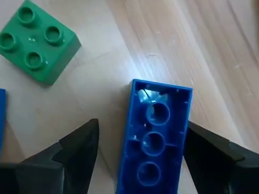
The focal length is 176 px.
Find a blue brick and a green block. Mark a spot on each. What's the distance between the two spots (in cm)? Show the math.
Blue brick: at (154, 134), depth ≈ 8.5 cm
Green block: at (35, 42), depth ≈ 8.5 cm
Difference in the image plane ≈ 7.3 cm
Depth difference = 8.5 − 8.5 = 0.0 cm
Distance = √(difference in the image plane² + depth difference²) = √(7.3² + 0.0²) = 7.3 cm
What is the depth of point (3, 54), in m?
0.083
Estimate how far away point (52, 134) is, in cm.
10.4
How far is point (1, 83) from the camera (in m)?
0.102
